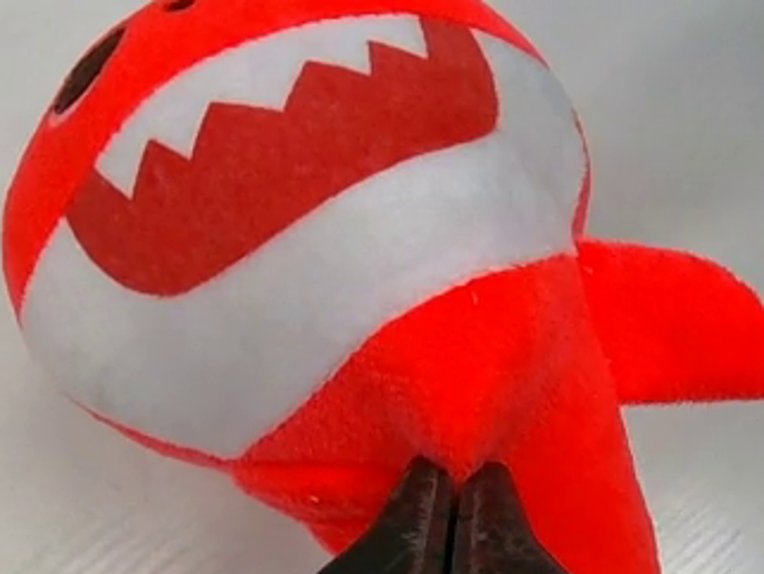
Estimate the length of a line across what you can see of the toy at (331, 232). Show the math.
True size ≈ 12.4 cm
Endpoints: (65, 81), (631, 402)
Apparent size = √((631 - 65)² + (402 - 81)²) = 651 px
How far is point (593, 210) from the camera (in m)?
0.33
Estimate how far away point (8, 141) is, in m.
0.29
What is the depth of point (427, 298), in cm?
15.2
